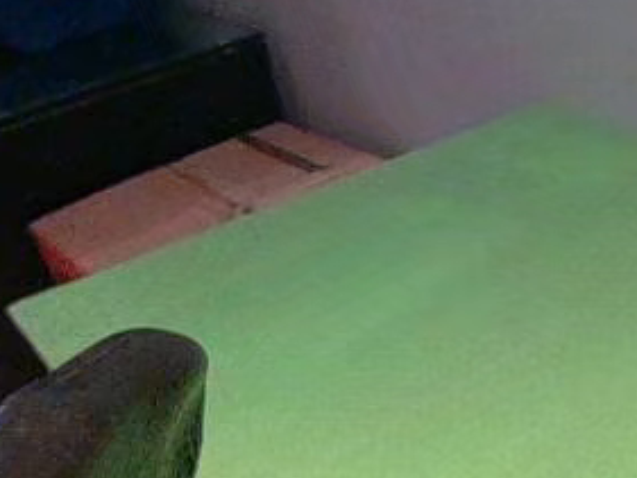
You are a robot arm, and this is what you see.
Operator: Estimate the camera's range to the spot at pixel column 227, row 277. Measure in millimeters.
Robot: 573mm
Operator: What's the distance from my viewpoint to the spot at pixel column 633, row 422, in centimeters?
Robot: 39.7cm
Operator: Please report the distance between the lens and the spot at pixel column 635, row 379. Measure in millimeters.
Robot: 424mm
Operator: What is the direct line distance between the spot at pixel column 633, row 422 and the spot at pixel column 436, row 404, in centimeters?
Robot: 9.3cm
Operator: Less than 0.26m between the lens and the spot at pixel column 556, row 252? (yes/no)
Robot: no
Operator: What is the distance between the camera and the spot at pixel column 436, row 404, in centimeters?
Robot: 43.2cm
